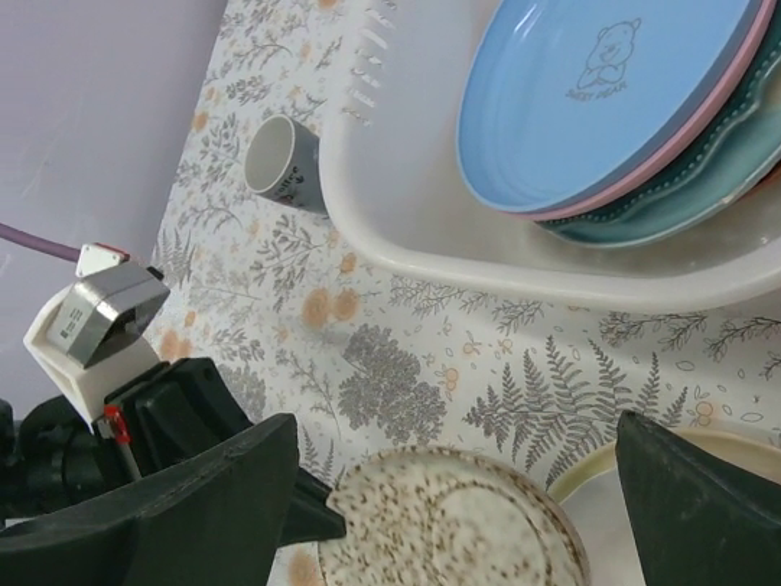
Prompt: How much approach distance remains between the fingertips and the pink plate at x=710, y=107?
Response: About 0.146 m along the axis.

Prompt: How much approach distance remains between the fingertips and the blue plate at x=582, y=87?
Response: About 0.230 m along the axis.

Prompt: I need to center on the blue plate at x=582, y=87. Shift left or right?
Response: Right, that's it.

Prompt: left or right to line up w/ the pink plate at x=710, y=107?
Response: Right, I think.

